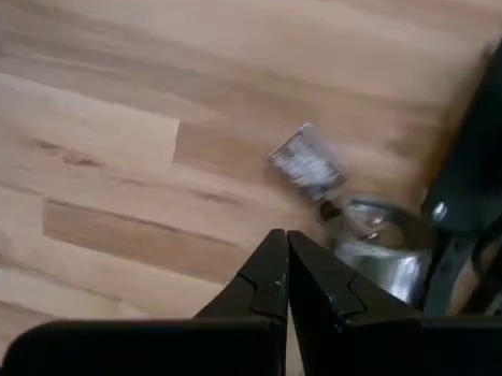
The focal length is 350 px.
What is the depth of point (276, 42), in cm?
22.1
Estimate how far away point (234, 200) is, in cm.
26.6
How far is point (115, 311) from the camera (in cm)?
32.1
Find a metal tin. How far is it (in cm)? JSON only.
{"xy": [382, 242], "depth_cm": 24.1}
